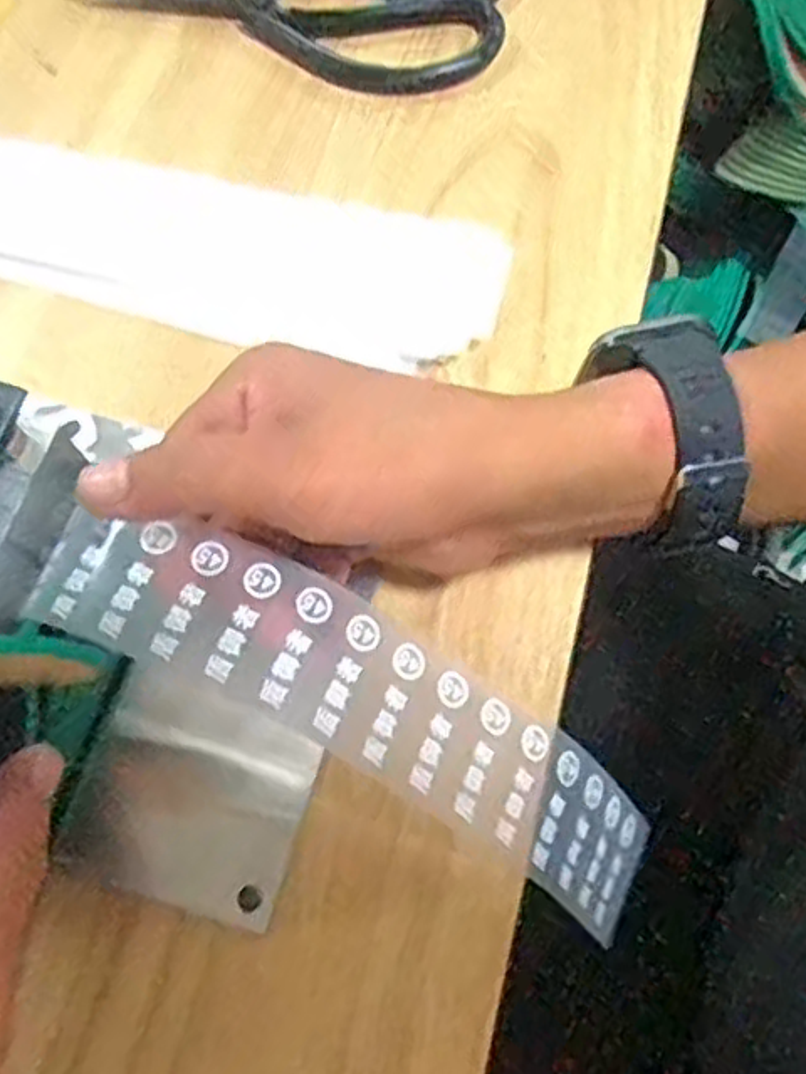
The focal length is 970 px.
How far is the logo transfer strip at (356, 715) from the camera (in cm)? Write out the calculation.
Edge pixels: (60, 533), (640, 861)
Actual size ≈ 19.9 cm
Size in the image = √((640 - 60)² + (861 - 533)²) = 666 px
Depth = focal length × actual size / size in the image = 970 × 19.9 / 666 = 29.0 cm
